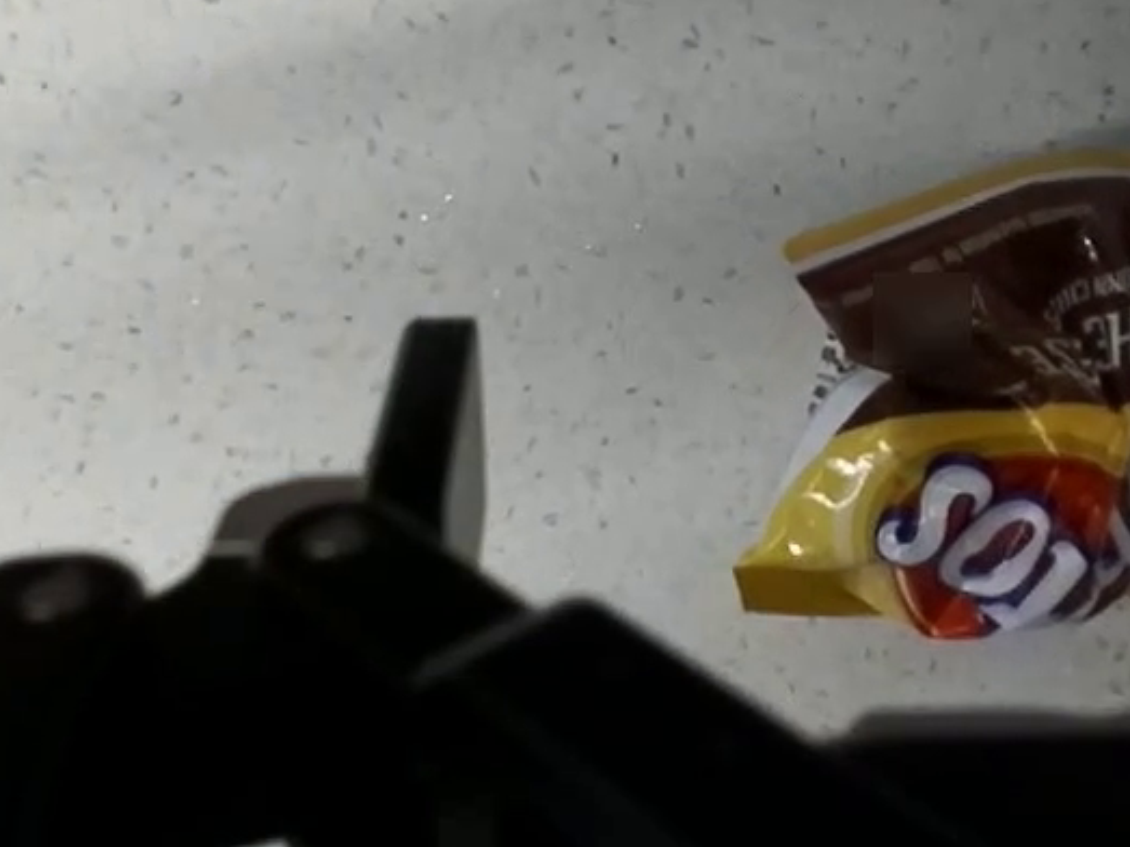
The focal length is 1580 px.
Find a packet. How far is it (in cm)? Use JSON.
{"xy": [1040, 299], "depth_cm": 28.8}
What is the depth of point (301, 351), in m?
0.35
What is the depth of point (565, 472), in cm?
36.4
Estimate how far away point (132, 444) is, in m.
0.36
